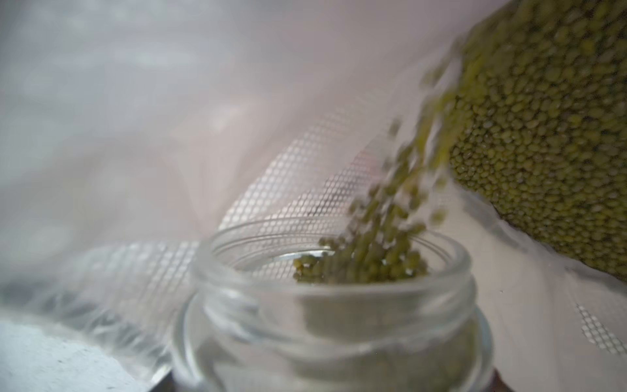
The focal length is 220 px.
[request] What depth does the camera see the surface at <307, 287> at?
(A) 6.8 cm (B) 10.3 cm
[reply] A
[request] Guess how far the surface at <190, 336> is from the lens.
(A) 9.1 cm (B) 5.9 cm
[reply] B
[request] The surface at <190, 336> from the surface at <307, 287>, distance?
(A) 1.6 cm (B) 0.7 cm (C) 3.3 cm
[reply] C
